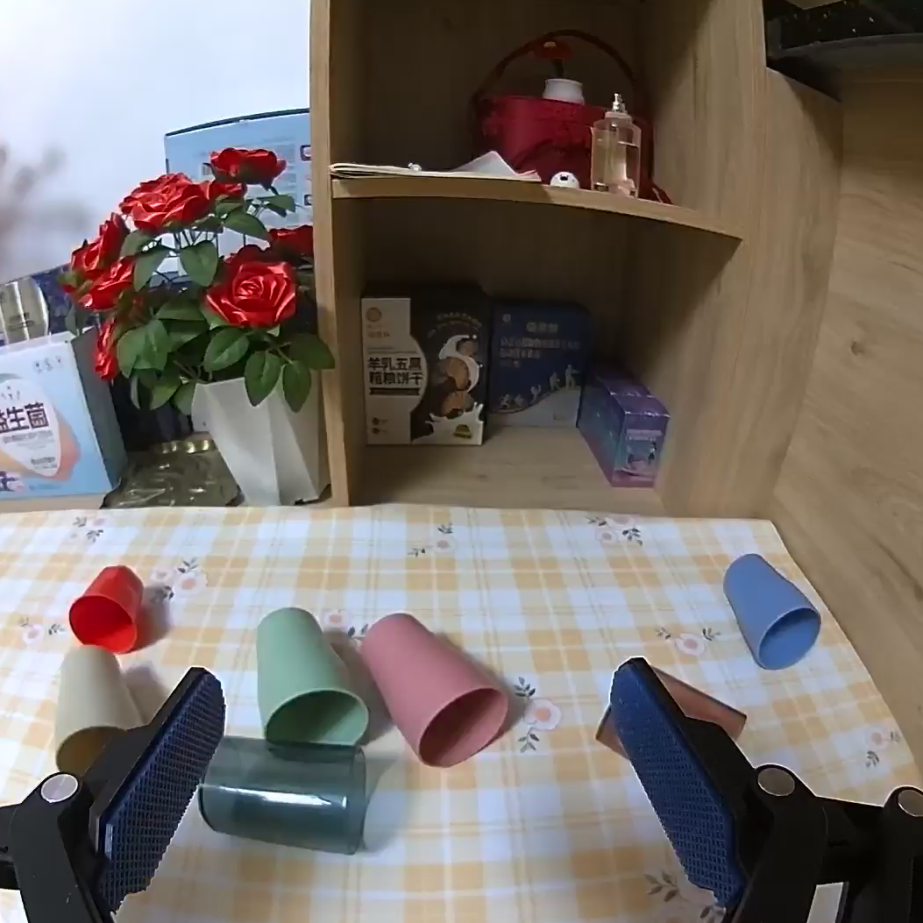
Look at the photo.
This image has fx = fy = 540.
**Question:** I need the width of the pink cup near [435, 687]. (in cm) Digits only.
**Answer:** 6.7

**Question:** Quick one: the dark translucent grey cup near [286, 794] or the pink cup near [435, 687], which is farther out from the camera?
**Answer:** pink cup

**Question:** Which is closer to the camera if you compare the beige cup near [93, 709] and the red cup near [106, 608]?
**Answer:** beige cup

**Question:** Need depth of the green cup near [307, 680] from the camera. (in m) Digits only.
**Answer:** 0.334

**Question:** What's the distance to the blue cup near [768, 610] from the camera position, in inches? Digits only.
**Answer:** 15.7

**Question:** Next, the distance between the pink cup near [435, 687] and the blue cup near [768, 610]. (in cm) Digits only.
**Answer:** 30.7

